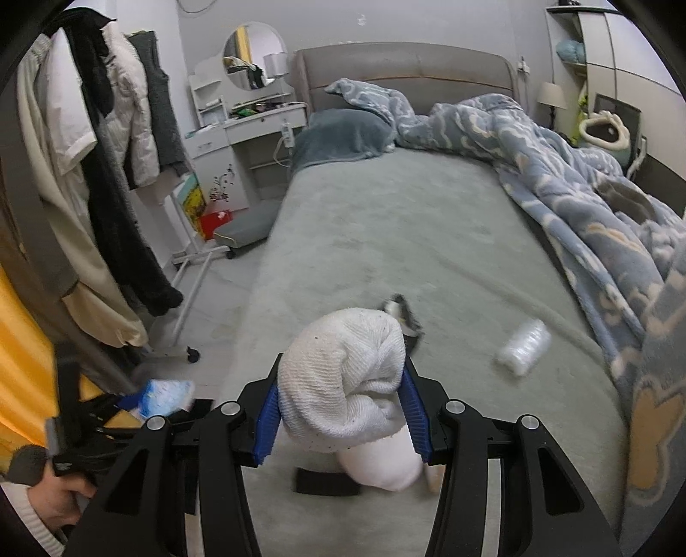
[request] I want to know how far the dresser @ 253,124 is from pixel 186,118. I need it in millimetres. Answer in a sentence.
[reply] The dresser @ 253,124 and pixel 186,118 sit about 530 millimetres from each other.
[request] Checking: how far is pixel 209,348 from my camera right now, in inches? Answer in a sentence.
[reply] In this image, the depth of pixel 209,348 is roughly 34 inches.
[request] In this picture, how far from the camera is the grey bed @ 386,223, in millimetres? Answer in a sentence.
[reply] The depth of the grey bed @ 386,223 is 452 millimetres.
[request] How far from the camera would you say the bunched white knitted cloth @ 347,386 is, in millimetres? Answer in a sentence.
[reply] From where the picture was taken, the bunched white knitted cloth @ 347,386 is about 88 millimetres away.
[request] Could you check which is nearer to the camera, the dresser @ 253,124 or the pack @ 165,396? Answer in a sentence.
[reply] Out of the dresser @ 253,124 and the pack @ 165,396, closest to the camera is the pack.
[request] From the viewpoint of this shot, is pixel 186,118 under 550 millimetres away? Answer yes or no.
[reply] no
